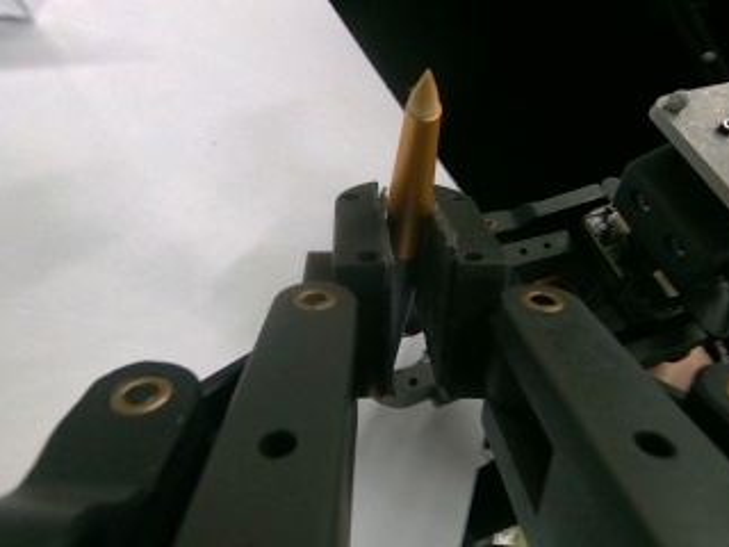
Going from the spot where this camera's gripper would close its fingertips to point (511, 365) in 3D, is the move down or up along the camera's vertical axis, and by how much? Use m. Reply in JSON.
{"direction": "down", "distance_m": 0.019}

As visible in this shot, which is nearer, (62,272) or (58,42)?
(62,272)

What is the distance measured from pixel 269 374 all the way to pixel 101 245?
14.2 centimetres

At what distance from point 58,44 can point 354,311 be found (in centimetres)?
20.7

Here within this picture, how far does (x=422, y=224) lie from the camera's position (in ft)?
0.347

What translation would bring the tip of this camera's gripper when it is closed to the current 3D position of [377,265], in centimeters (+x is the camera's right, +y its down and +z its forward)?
(-0.4, 0.3, -2.1)

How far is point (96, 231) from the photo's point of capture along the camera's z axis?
0.586ft

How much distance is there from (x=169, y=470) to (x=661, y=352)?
16.9 cm

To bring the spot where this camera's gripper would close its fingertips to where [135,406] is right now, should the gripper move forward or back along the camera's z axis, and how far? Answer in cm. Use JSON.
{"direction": "back", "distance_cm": 4.7}

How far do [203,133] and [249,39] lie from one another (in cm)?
11.8

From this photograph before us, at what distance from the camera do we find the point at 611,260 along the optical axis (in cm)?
17.7

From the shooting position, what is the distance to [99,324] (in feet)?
0.535

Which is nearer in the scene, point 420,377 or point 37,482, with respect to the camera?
point 37,482

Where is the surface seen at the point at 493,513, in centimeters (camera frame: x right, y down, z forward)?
(11.9, 22.1, 45.1)

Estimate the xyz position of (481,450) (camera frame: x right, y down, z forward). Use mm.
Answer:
(73, 110, 307)

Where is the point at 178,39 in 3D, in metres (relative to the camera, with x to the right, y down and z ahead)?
(-0.102, -0.129, 0.272)

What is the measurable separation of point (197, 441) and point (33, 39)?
0.209 metres

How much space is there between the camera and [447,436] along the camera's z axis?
0.286 meters

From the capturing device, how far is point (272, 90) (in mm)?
323

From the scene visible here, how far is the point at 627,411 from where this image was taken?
57mm

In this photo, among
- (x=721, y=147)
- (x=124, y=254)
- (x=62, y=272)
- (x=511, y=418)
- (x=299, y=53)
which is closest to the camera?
(x=511, y=418)

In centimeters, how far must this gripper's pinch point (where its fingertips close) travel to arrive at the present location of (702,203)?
10.5

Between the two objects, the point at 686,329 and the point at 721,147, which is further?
the point at 686,329

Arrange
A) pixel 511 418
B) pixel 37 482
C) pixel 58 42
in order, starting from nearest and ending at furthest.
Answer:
1. pixel 37 482
2. pixel 511 418
3. pixel 58 42

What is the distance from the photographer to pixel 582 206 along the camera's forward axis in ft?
0.643

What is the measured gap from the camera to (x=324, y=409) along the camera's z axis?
59 millimetres
